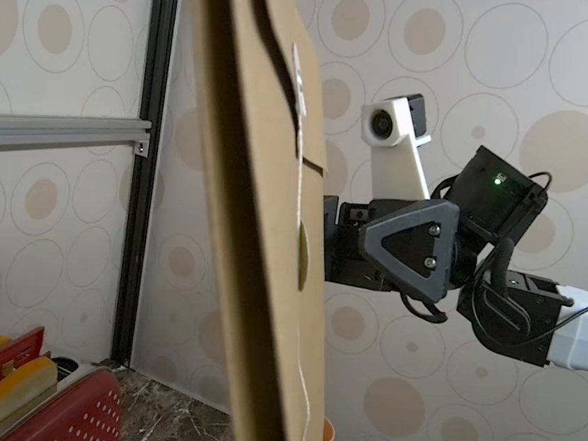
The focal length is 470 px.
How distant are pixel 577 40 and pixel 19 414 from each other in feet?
2.599

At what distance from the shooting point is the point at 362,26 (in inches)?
28.87

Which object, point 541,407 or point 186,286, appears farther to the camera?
point 186,286

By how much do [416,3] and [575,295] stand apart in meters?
0.469

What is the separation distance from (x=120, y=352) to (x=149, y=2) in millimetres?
624

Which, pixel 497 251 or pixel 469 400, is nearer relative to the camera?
pixel 497 251

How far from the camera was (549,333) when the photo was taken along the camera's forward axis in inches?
15.28

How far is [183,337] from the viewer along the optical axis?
0.920 m

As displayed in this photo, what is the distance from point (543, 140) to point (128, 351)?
32.55 inches

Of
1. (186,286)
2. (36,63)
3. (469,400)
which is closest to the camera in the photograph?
(36,63)

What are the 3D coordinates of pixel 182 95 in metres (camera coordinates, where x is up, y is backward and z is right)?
(0.208, -0.850, -0.202)

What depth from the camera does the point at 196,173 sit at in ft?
2.828

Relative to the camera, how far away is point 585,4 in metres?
0.639

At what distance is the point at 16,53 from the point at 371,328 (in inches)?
25.29

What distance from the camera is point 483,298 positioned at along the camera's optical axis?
397mm

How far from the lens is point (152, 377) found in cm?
96.0

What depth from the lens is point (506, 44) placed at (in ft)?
2.213

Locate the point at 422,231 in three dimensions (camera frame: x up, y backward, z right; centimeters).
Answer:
(-0.8, -32.2, 8.7)

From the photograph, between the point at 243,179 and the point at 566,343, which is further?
the point at 566,343

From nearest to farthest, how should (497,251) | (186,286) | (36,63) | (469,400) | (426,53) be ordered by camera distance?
1. (497,251)
2. (36,63)
3. (426,53)
4. (469,400)
5. (186,286)

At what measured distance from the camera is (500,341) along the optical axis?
39.4 centimetres

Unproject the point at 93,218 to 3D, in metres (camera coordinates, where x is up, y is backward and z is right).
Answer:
(0.002, -0.805, -0.348)

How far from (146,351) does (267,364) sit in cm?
97.4
